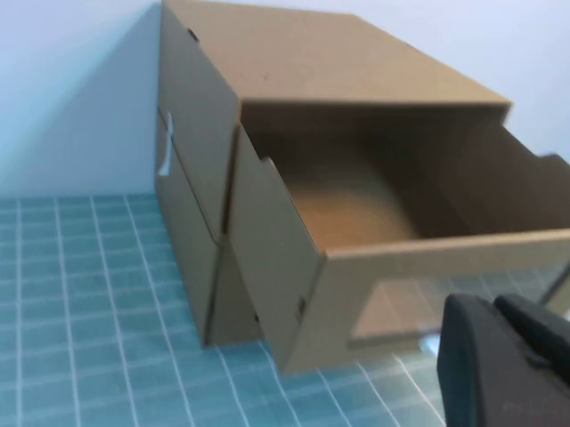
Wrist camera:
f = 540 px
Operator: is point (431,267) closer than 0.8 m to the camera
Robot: Yes
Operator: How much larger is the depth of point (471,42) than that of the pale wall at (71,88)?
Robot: Roughly 0.138 m
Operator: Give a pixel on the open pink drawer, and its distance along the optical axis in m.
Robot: No open pink drawer in view
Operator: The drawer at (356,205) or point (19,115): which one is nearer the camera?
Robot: The drawer at (356,205)
